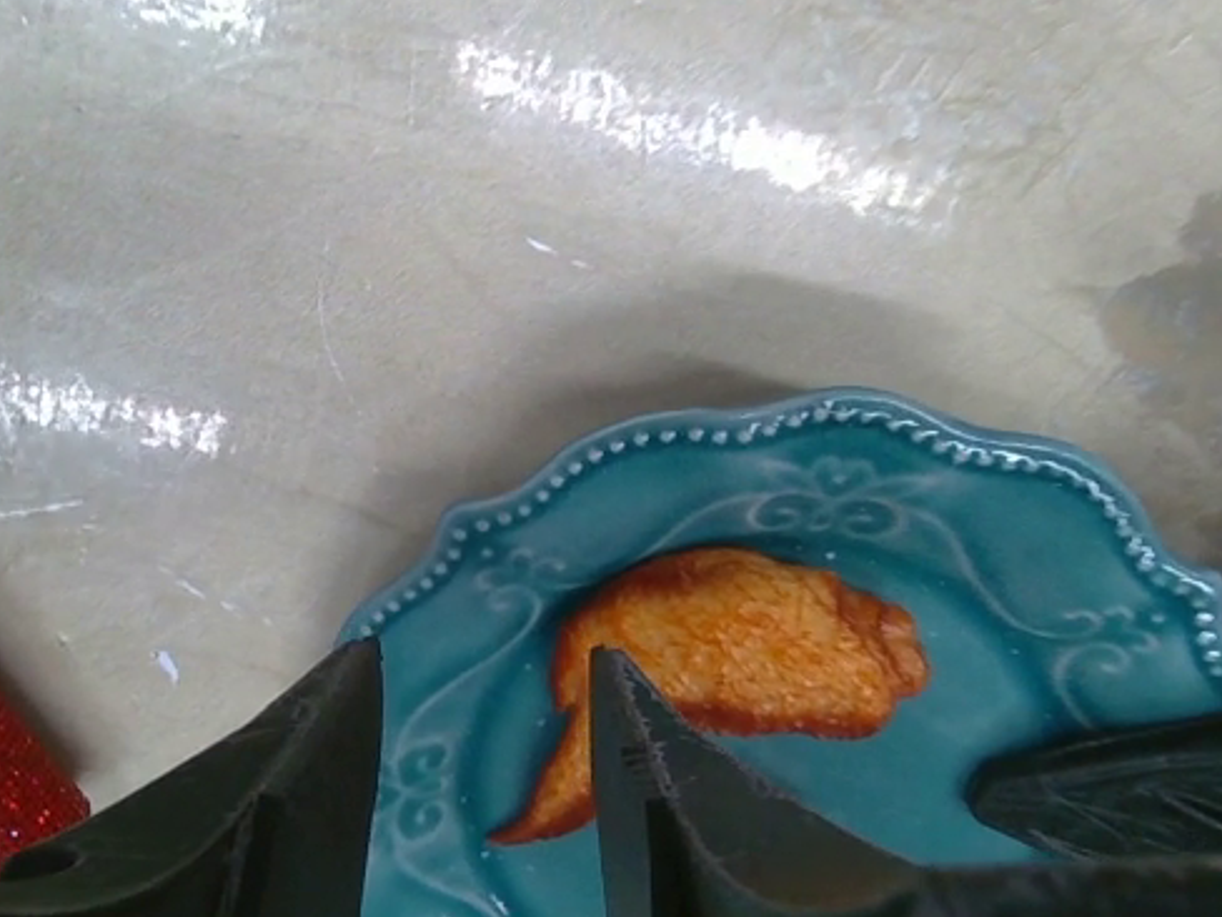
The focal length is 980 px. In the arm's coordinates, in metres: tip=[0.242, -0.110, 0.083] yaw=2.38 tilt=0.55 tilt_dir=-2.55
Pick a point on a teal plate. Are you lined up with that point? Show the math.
Teal plate: at (1057, 615)
Spot straight below the gripper: (462, 563)
Gap right in the image ~ 0.119 m
Gap up in the image ~ -0.012 m
Image right, in the arm's axes = (cos(yaw), sin(yaw)) = (cos(2.38), sin(2.38)) = (-0.724, 0.690)
Image up, in the arm's axes = (-sin(yaw), cos(yaw)) = (-0.690, -0.724)
Move = gap right * image right + gap up * image up = 0.119 * (-0.724, 0.690) + (-0.012) * (-0.690, -0.724) = (-0.078, 0.091) m
Target = tip + move = (0.242, -0.110) + (-0.078, 0.091) = (0.164, -0.019) m
Length of the move = sqrt((-0.078)**2 + 0.091**2) = 0.120 m
Lined up (within 0.02 m)? 0.120 >= 0.02, so no
